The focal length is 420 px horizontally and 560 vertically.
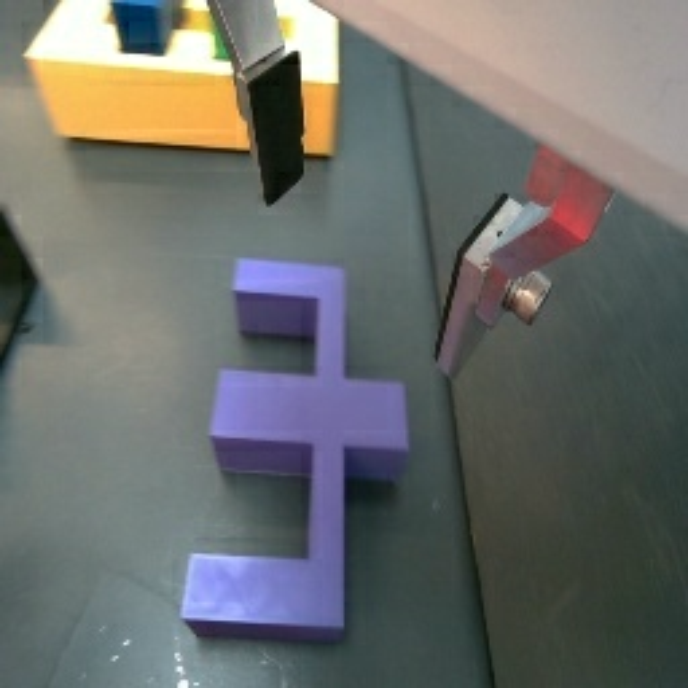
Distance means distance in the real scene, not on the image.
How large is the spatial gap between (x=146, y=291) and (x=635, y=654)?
0.974 feet

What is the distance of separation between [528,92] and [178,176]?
12.90 inches

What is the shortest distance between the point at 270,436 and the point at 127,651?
0.315 ft

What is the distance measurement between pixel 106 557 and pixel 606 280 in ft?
0.888

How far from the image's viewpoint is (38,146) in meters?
0.346

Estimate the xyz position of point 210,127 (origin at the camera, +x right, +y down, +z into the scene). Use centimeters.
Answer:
(-10.4, -13.4, 34.5)

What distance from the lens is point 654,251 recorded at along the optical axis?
0.197 metres

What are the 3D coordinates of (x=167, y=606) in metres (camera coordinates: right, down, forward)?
(-0.080, 0.094, 0.199)

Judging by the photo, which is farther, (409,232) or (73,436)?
(409,232)

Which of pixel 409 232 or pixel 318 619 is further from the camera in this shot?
pixel 409 232

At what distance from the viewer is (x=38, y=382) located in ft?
0.811

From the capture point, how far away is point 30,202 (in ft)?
1.034

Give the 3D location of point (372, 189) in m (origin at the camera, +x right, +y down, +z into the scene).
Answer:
(0.030, -0.097, 0.352)

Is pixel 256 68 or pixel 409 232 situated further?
pixel 409 232

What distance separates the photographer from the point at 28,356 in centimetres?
25.5

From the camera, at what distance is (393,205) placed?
345 millimetres

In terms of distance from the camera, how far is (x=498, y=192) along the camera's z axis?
28.2 centimetres

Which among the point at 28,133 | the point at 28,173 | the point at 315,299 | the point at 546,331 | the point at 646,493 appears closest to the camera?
the point at 646,493

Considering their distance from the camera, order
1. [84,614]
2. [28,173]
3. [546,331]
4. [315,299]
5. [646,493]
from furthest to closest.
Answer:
[28,173] > [315,299] > [546,331] > [84,614] > [646,493]

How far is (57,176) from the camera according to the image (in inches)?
13.02

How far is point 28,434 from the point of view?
0.232 m

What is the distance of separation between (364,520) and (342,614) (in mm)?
53

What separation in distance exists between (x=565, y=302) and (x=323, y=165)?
0.217 meters
